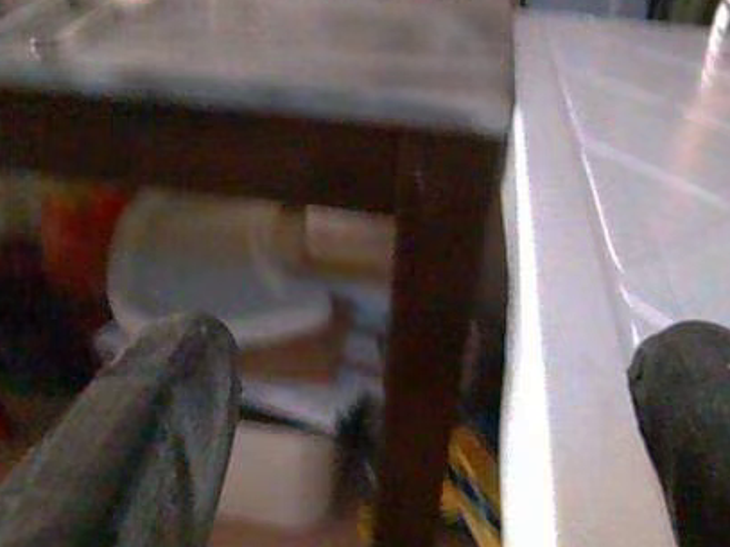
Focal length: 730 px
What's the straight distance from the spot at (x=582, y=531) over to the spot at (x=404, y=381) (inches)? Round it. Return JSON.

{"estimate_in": 16}

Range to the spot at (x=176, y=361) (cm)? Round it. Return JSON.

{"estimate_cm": 8}

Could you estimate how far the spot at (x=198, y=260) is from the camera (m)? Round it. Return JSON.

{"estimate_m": 0.99}

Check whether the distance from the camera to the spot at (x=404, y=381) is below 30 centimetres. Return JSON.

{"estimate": false}

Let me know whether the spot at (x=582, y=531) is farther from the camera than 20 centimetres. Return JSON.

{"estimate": false}

